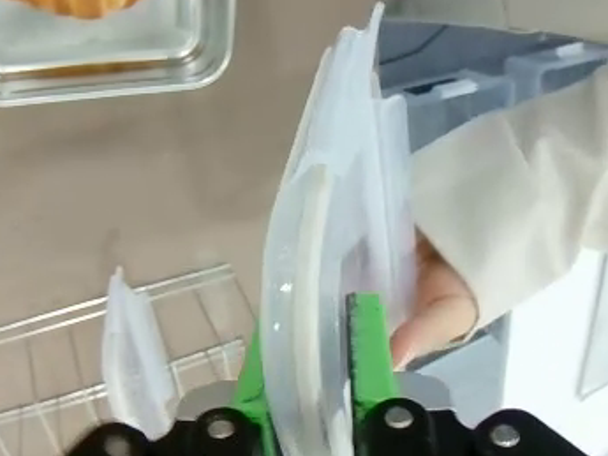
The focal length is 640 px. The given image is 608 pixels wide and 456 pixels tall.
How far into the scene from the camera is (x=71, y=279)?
50.4 cm

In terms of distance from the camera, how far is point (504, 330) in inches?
30.96

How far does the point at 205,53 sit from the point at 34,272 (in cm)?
22.2

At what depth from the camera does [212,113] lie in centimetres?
48.7

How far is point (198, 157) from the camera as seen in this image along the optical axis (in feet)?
1.635

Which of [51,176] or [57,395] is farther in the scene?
[57,395]

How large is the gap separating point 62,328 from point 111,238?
3.73 inches

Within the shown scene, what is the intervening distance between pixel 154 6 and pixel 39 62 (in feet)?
0.302

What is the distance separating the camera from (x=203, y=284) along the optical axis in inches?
21.60

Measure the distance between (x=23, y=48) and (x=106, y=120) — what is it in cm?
8.4

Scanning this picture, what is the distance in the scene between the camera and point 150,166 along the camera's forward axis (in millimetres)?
488

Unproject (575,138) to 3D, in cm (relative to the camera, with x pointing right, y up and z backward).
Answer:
(17.5, 5.8, -38.6)

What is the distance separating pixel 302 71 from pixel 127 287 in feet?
0.740

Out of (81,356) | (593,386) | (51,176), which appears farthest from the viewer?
(593,386)

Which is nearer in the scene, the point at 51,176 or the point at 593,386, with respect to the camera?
the point at 51,176

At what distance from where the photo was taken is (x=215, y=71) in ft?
1.481

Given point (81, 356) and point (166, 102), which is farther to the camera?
point (81, 356)

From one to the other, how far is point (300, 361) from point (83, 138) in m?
0.386

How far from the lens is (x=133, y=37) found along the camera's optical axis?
43.8 centimetres

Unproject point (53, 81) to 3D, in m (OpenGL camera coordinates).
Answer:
(-0.182, 0.104, -0.433)

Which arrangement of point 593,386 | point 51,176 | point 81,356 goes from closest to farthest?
point 51,176
point 81,356
point 593,386

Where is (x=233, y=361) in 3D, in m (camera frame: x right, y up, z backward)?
(-0.067, -0.126, -0.595)

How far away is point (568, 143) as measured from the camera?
1.261 ft
